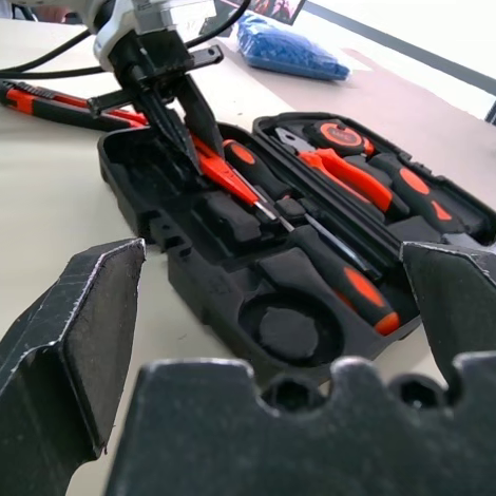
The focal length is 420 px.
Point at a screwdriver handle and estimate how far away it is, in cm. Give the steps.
Location: (343, 279)
Edge pixels: (292, 231), (397, 328)
Size in the image = √((397 − 292)² + (328 − 231)²) = 143 px
Physical size ≈ 9.0 cm
Distance = focal length × physical size / size in the image = 420 × 9.0 / 143 = 26.4 cm
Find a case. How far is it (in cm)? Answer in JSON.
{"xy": [249, 282], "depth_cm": 25.0}
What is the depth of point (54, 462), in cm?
6.1
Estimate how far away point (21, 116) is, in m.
0.365
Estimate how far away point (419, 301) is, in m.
0.094
